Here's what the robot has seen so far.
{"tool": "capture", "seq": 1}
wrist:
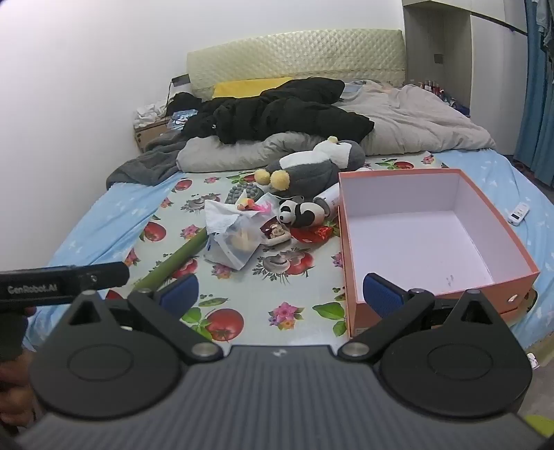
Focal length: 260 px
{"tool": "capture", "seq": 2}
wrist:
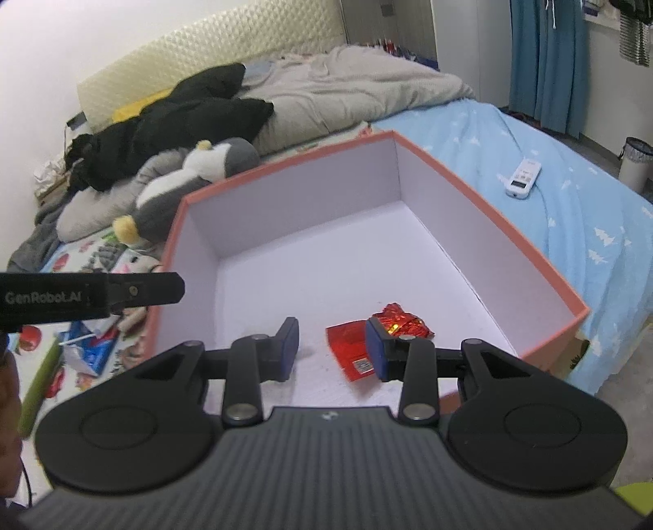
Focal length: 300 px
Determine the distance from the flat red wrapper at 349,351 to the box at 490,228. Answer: about 0.16 m
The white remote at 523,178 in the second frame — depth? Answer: about 0.43 m
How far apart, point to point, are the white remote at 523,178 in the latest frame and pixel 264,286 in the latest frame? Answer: about 0.45 m
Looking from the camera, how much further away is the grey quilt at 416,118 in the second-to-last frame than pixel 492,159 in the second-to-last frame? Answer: about 0.19 m
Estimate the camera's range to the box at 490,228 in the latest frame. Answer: about 0.24 m
